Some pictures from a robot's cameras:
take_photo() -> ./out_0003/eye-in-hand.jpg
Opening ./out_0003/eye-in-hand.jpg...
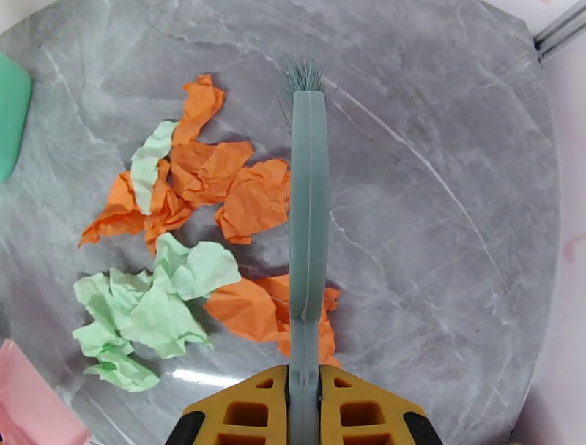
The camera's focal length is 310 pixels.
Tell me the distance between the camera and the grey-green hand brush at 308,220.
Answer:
Approximately 74 mm
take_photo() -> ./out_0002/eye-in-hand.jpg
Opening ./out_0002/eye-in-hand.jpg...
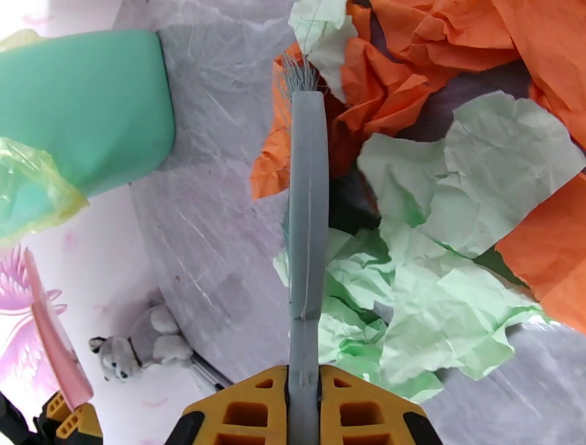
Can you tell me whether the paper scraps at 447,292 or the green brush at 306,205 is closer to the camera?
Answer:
The green brush
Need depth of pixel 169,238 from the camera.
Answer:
Approximately 426 mm
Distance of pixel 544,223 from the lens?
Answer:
Approximately 81 mm
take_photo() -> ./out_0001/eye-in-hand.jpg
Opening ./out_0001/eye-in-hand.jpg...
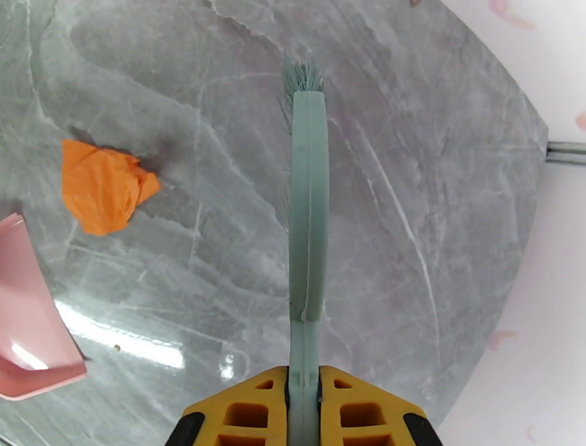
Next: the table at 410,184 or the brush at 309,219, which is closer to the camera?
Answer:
The brush
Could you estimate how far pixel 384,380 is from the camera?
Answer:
Approximately 307 mm
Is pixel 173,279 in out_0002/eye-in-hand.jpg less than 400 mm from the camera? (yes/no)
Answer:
No
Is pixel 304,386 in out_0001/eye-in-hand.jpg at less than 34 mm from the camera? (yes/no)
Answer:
No
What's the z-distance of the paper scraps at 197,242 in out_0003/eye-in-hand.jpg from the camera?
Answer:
Approximately 285 mm
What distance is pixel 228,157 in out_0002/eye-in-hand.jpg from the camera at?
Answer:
Approximately 245 mm
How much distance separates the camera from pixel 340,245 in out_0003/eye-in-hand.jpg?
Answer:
Approximately 289 mm
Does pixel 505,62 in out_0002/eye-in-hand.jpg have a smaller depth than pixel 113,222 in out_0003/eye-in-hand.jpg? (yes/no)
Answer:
Yes
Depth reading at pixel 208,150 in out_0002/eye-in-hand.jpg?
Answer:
Approximately 264 mm
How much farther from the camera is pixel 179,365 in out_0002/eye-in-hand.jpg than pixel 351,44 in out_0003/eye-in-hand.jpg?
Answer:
309 mm
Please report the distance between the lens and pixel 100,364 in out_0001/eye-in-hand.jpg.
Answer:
Approximately 198 mm
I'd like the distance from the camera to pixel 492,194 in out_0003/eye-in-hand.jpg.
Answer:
Approximately 296 mm
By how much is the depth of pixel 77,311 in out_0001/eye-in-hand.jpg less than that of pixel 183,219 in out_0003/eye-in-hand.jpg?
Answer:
85 mm
